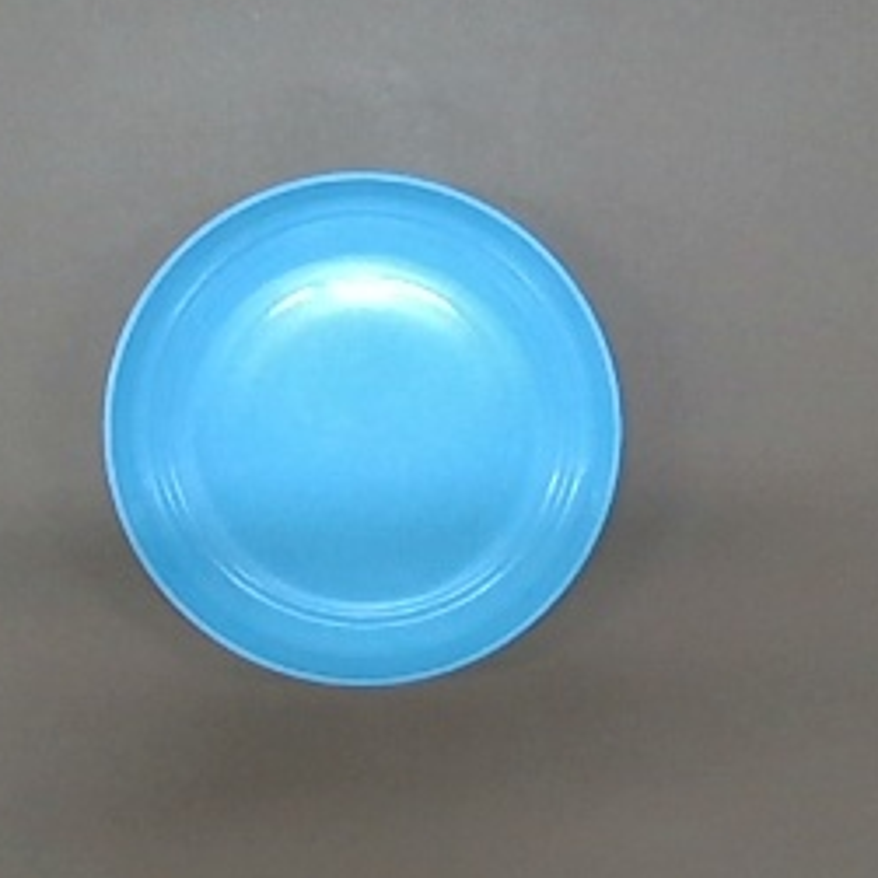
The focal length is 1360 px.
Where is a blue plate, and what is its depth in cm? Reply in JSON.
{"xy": [362, 379], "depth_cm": 53.5}
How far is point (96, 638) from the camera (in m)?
0.556
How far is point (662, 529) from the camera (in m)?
0.552
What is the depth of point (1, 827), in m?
0.566
